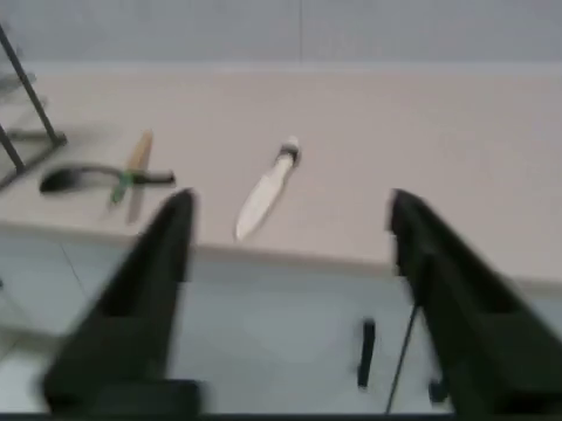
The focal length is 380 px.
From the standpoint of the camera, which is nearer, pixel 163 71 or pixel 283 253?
pixel 283 253

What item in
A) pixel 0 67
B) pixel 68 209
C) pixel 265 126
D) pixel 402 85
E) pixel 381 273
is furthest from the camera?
pixel 0 67

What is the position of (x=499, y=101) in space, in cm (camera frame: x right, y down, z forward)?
(35.0, -17.5, 62.2)

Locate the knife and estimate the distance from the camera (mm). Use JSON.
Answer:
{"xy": [269, 193], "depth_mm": 413}

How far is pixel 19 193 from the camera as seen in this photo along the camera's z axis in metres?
0.451

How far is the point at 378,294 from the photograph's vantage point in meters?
0.371

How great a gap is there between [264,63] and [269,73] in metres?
0.085

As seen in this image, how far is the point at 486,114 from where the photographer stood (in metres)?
0.581

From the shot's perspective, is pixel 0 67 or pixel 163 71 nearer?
pixel 163 71

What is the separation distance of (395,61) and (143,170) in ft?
1.933

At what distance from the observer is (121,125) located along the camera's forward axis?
601 millimetres

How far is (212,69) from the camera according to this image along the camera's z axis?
818mm

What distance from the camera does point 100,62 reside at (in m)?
0.928

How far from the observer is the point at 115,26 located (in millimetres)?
867

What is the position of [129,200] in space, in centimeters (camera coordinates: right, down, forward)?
(-16.9, -1.1, 42.8)

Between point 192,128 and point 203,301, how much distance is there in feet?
0.905

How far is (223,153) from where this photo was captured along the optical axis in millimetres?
505

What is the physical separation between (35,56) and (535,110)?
1.094 meters
